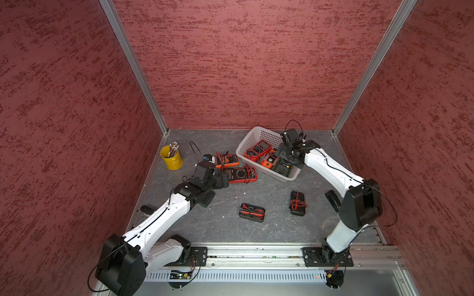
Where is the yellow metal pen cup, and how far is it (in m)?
(175, 162), 0.972 m
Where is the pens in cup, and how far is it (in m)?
(174, 146), 0.912 m
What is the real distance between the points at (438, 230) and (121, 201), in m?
1.255
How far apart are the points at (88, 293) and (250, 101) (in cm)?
111.1
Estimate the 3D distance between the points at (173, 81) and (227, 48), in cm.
35.7
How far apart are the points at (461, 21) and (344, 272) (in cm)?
95.3
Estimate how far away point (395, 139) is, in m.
0.787
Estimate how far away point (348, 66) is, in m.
0.926
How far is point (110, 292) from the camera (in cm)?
68.4
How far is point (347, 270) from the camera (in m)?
0.720
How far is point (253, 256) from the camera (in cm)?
77.0
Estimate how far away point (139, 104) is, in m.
0.974
